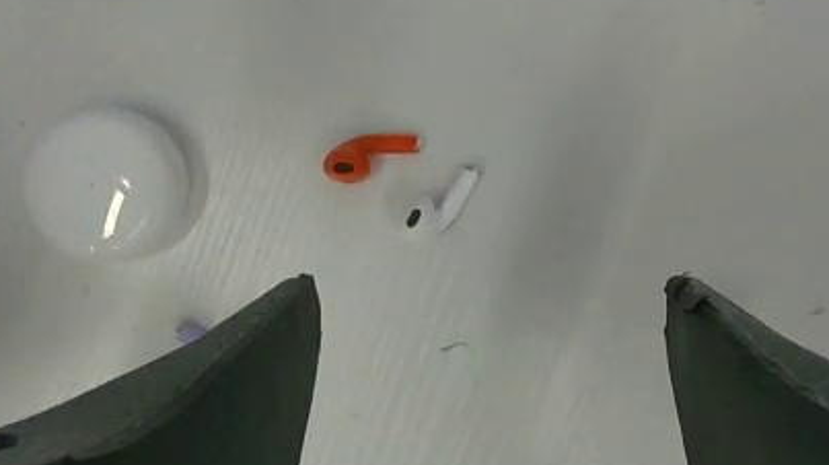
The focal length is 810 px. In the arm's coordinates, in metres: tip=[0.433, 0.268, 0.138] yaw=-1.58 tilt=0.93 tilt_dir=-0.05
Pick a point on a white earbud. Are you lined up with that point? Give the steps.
White earbud: at (430, 215)
Going straight down, the gripper lands at: (476, 266)
Error right in the image ≈ -0.015 m
Error up in the image ≈ 0.017 m
Image right, in the arm's axes = (cos(yaw), sin(yaw)) = (cos(-1.58), sin(-1.58)) = (-0.009, -1.000)
Image up, in the arm's axes = (-sin(yaw), cos(yaw)) = (1.000, -0.009)
Move = error right · image right + error up · image up = -0.015 · (-0.009, -1.000) + 0.017 · (1.000, -0.009) = (0.017, 0.015) m
Target = tip + move = (0.433, 0.268) + (0.017, 0.015) = (0.450, 0.283) m
Distance to move = √(0.017² + 0.015²) = 0.023 m
Lined up (within 0.02 m)? 0.023 ≥ 0.02, so no
